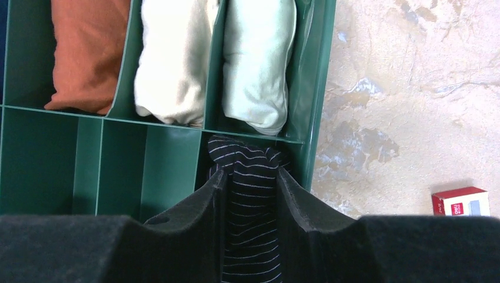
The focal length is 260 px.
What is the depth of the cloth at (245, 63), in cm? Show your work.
Actual size ≈ 4.3 cm
Edges: (224, 62), (285, 67)
Apparent size = sqrt((285 - 224)^2 + (67 - 62)^2) = 61 px
Depth = focal length * actual size / apparent size = 260 * 4.3 / 61 = 18.3 cm
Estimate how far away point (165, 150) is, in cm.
21.5
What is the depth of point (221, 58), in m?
0.18
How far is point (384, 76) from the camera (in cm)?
21.7
